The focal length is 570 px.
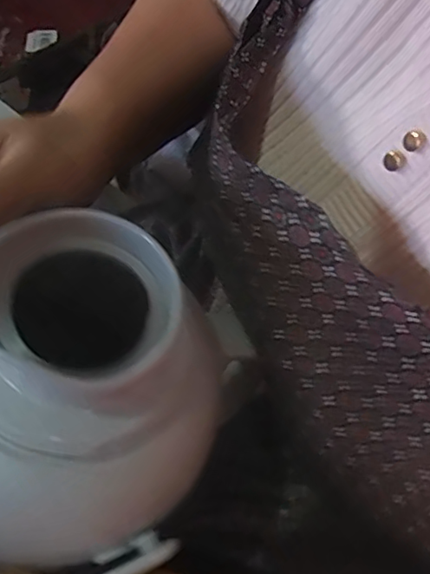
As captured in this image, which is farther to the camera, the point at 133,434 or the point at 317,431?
the point at 317,431

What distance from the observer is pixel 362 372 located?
23.4cm

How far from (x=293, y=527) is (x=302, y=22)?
0.910 ft

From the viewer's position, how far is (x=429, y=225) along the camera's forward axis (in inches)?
8.42

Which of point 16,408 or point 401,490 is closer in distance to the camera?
point 16,408

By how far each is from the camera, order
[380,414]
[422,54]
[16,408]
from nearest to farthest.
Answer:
[16,408] < [422,54] < [380,414]

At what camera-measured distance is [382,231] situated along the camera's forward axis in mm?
229

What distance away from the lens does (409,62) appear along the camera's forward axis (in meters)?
0.22

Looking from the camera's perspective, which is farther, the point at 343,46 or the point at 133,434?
the point at 343,46

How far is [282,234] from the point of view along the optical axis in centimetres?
22.5

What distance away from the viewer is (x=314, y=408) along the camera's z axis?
0.25 metres

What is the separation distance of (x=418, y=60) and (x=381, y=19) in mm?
21

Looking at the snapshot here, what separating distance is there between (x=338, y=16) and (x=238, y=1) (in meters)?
0.13

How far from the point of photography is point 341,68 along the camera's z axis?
0.23 meters

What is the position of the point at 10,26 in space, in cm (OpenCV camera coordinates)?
(-19.7, -25.1, 51.1)

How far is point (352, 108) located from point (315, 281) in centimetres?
7.6

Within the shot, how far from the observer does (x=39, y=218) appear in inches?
7.51

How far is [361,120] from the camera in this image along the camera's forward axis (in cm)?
23.4

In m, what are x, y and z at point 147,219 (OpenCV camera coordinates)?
(-0.057, -0.057, 0.474)

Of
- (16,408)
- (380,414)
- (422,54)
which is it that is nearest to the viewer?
(16,408)

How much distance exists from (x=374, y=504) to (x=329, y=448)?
2.7 cm

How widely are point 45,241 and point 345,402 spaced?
136 millimetres

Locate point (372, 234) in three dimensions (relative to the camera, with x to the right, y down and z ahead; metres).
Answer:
(0.063, -0.022, 0.232)
